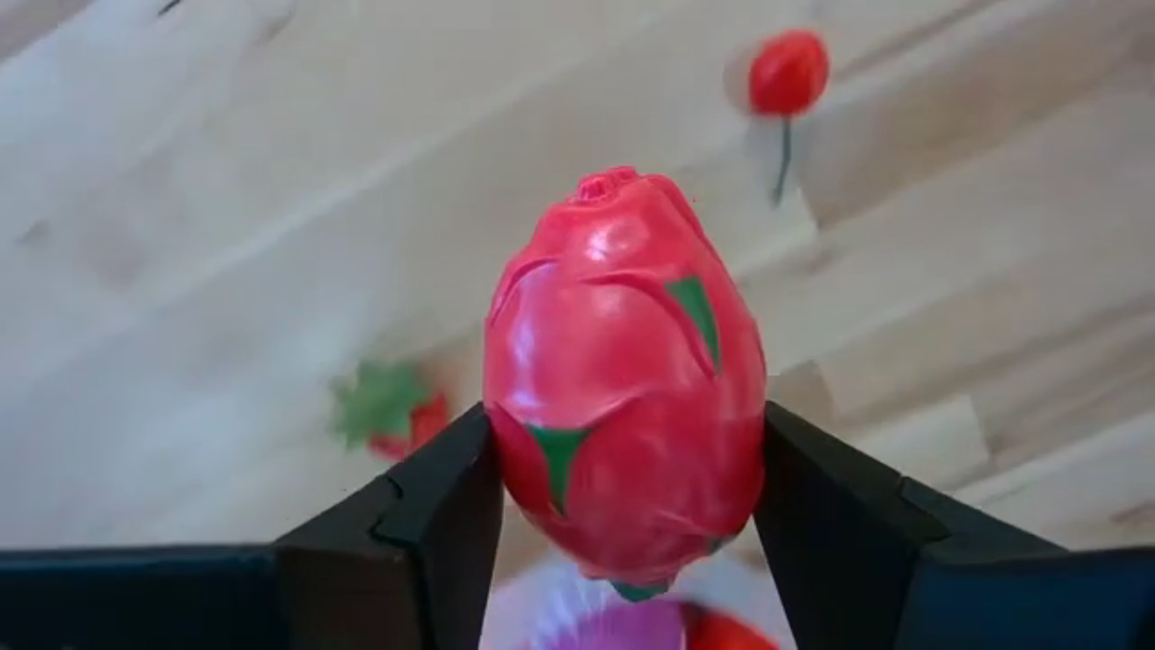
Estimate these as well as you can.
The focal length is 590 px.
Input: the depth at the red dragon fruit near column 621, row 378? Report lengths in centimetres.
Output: 8.2 cm
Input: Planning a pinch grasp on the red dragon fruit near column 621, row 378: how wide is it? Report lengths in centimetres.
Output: 4.5 cm
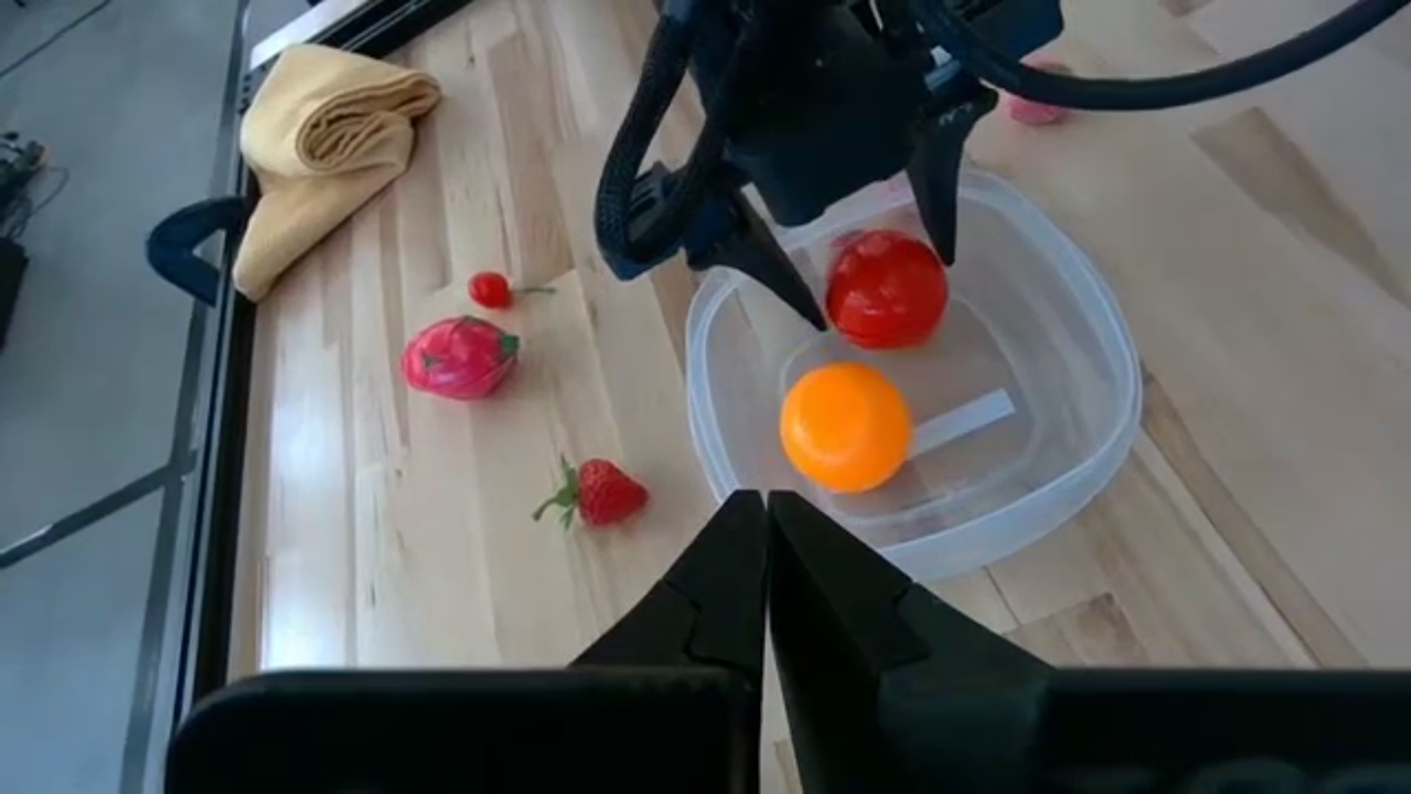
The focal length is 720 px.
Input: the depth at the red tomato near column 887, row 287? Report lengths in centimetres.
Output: 30.2 cm
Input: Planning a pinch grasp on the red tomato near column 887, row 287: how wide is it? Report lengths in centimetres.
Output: 5.1 cm
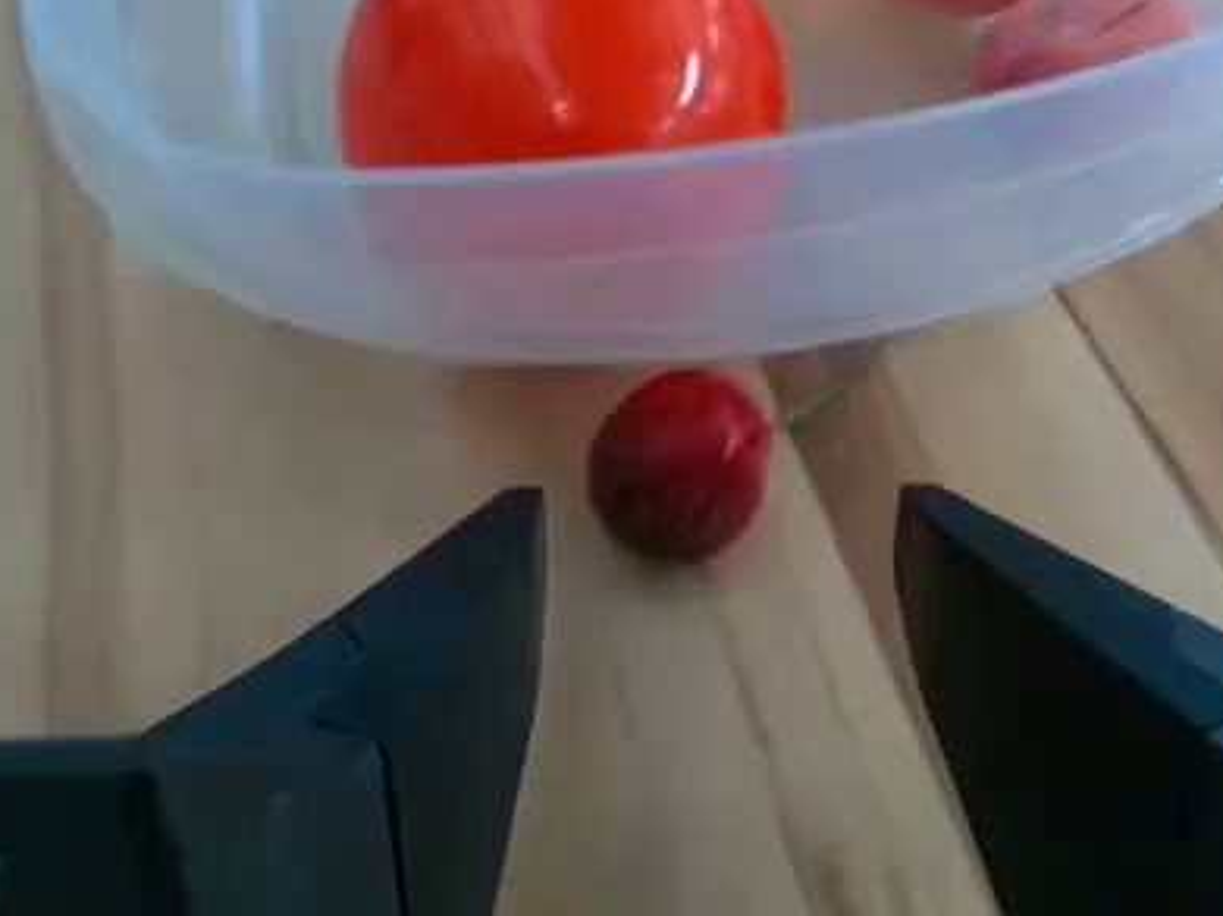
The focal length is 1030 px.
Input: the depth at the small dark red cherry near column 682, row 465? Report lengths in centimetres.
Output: 12.5 cm
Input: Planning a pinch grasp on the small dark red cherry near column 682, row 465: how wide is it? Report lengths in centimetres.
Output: 2.5 cm
